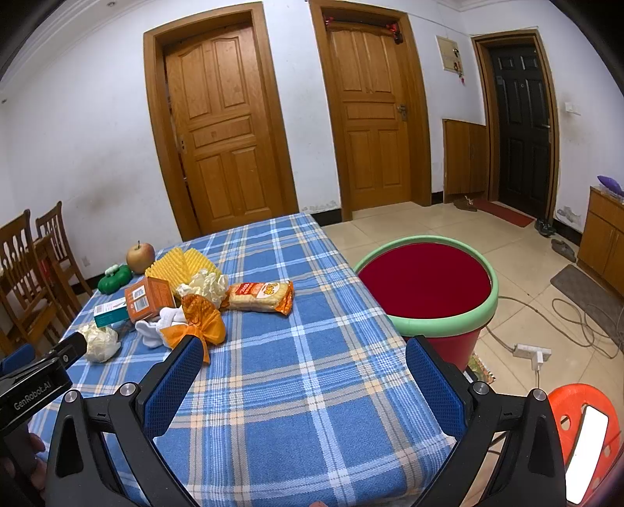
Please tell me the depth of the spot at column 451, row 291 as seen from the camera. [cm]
40.9cm
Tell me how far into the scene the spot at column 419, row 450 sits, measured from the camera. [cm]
11.5cm
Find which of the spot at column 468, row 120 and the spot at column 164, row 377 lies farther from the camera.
The spot at column 468, row 120
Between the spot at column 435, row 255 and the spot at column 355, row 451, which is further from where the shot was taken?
The spot at column 435, row 255
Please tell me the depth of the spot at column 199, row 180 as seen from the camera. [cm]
184.3cm
